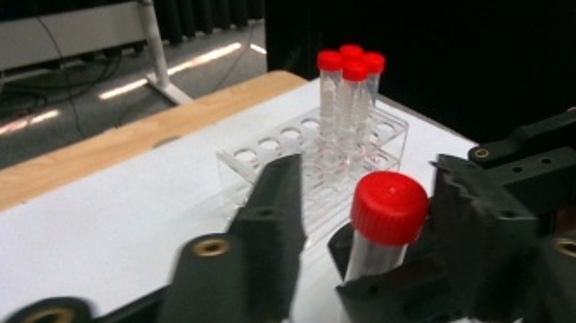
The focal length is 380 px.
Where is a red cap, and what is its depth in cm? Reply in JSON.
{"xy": [391, 199], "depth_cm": 11.0}
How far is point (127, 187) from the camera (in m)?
0.361
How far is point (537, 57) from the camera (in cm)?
83.0
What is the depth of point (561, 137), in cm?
14.6
